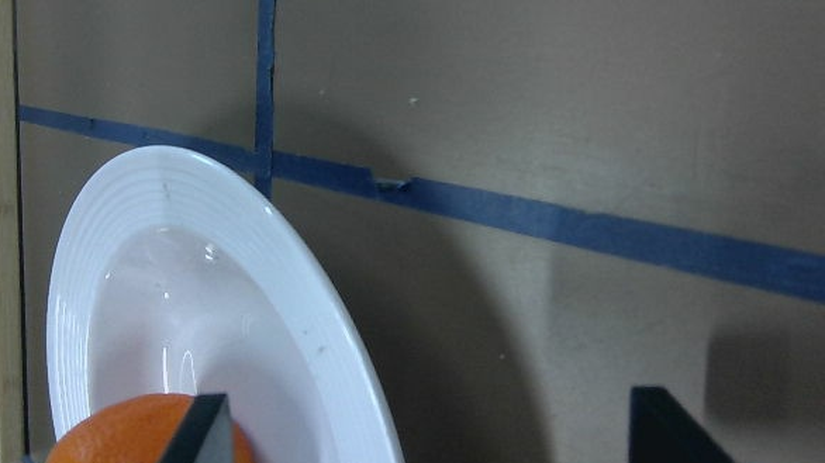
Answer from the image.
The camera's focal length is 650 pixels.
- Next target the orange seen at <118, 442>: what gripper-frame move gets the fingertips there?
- In gripper coordinates, the offset from the fingertips to the orange seen at <118, 442> is 4.0 in left, 1.7 in down and 2.4 in forward.
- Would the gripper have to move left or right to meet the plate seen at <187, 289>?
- Relative to the end effector, the plate seen at <187, 289> falls on the left.
